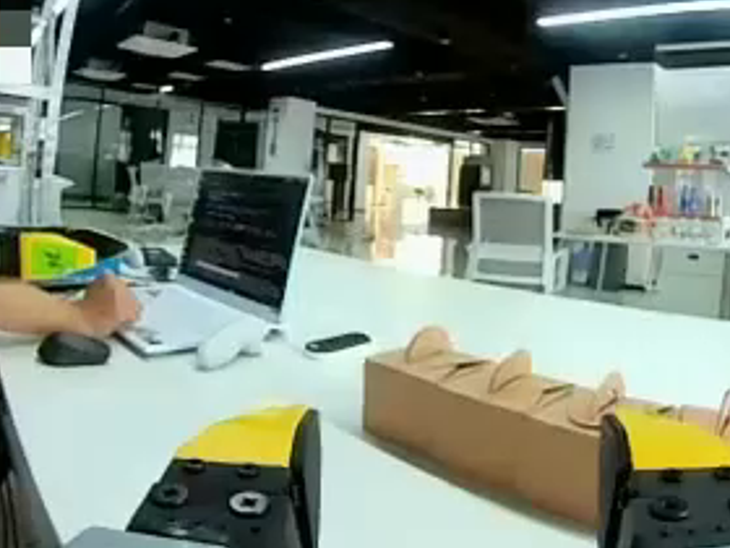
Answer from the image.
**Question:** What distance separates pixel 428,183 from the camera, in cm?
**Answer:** around 487.0 cm

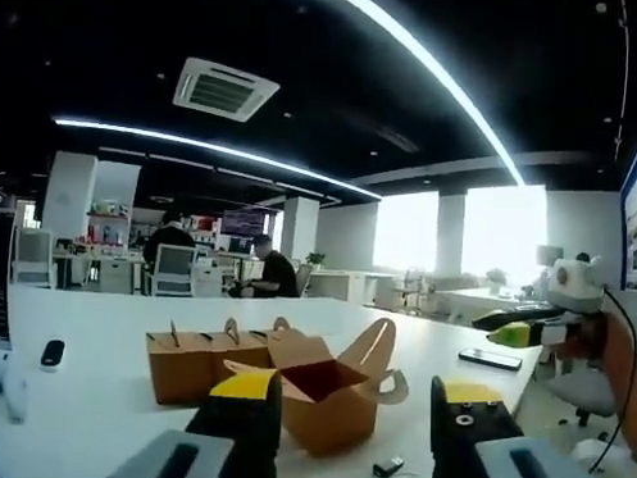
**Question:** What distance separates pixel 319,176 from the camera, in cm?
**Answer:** around 478.3 cm

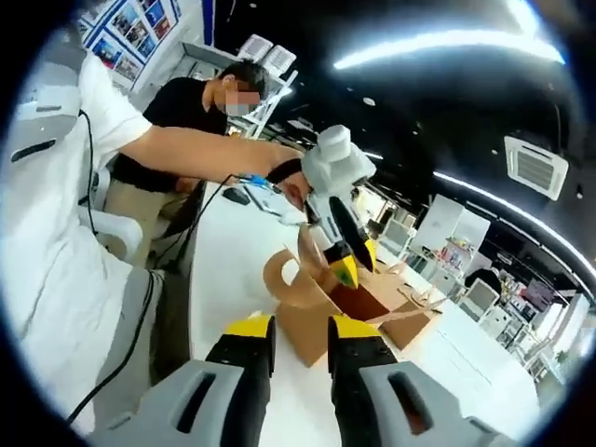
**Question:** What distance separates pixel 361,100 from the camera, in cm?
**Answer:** around 282.8 cm

